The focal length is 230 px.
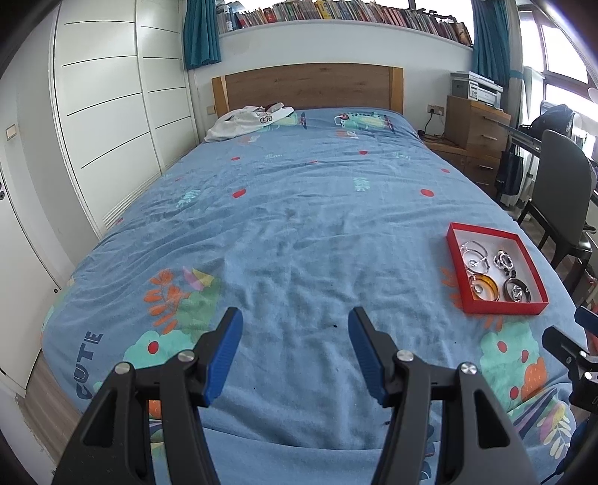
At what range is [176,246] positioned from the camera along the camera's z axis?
1.520 ft

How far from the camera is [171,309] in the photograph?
1.141 ft

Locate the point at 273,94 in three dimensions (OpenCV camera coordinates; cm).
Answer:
(-18.1, -126.3, 153.0)

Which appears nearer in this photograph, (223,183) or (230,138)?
(223,183)

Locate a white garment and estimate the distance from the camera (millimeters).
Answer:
[247,121], 1323 millimeters

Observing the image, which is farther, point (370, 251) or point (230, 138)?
point (230, 138)

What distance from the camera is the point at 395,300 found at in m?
0.32

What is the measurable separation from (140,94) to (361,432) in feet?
5.91

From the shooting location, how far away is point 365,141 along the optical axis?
1.02m

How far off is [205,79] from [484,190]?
264.0cm

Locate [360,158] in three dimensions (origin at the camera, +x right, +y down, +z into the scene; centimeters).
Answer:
(24.7, -35.4, 80.3)

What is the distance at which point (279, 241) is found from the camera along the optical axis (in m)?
0.45

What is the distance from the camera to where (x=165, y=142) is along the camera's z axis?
1358 mm

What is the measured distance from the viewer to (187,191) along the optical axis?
0.70 m

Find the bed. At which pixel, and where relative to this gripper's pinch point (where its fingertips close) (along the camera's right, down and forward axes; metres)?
(284, 209), offset (-0.026, -0.133, 0.401)

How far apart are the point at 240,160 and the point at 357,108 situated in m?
1.05

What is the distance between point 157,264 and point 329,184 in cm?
49.0

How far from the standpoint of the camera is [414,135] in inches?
47.27

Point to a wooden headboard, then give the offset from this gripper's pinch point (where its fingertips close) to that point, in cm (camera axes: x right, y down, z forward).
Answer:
[310,88], offset (11.7, -132.1, 134.3)

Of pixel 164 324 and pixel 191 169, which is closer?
pixel 164 324
